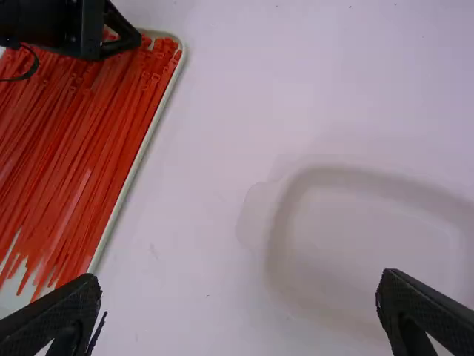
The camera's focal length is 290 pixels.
The distance from the fingertips to the tray located at x=111, y=156 is 0.285 m.
